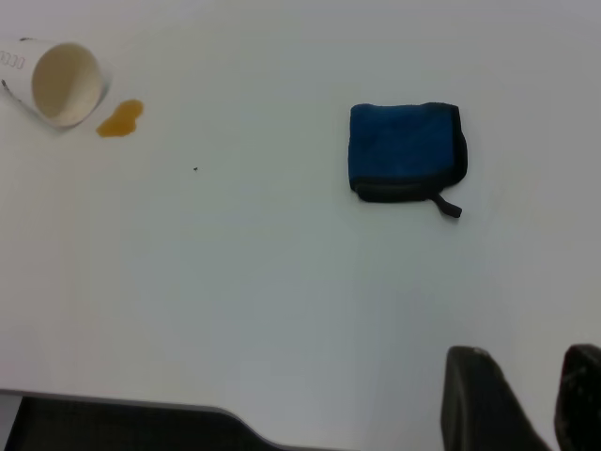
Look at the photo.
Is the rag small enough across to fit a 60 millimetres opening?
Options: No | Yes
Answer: No
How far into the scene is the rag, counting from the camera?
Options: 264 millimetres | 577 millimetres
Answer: 577 millimetres
